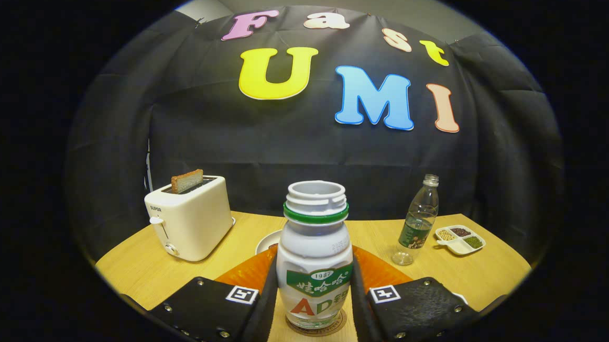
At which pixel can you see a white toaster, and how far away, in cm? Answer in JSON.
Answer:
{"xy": [189, 217], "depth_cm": 25.3}

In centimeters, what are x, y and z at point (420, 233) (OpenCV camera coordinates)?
(20.5, 12.6, 23.6)

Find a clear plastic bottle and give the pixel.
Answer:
(420, 220)

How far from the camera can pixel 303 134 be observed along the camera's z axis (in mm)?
563

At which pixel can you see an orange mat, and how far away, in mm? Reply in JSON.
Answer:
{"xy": [243, 273], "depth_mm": 88}

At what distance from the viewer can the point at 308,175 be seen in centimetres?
58.2

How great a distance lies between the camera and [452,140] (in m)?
0.573

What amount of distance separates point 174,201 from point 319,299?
279mm

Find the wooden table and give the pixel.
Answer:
[134, 268]

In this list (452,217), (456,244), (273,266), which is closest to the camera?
(273,266)

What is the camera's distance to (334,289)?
0.292 ft

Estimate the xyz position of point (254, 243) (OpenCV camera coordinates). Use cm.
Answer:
(-12.5, 19.9, 37.1)

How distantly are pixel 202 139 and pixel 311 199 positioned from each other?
24.29 inches

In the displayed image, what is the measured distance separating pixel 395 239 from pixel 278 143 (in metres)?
0.487

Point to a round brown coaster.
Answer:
[316, 332]

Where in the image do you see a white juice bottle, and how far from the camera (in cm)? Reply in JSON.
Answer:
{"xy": [315, 256], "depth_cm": 8.8}

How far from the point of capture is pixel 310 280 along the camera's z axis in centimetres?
8.5

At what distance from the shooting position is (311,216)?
8.9 cm

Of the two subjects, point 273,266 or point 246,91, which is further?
point 246,91

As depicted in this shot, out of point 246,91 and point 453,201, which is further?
point 453,201

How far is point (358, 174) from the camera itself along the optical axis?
58.8 centimetres

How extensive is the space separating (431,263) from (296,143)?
55.7 centimetres

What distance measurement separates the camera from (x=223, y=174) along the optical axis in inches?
22.53
